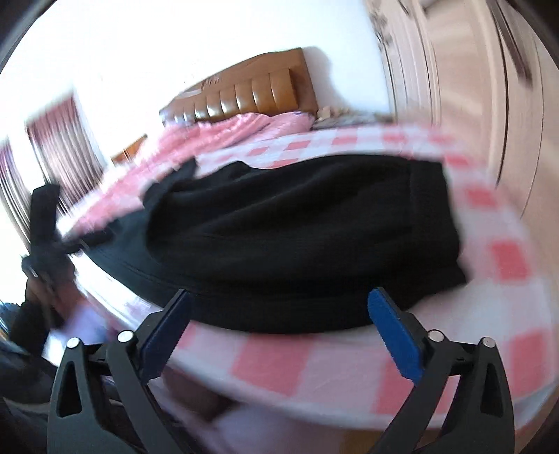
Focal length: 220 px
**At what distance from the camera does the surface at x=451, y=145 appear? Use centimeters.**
Roughly 30.7 cm from the viewpoint.

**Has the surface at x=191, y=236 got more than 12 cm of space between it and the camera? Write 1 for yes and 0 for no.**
1

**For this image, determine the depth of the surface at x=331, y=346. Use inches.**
5.7 in from the camera.

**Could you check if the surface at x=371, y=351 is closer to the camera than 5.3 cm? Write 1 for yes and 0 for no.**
0

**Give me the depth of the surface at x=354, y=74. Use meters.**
1.293 m or so.

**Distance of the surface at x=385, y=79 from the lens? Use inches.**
Estimated at 47.0 in.

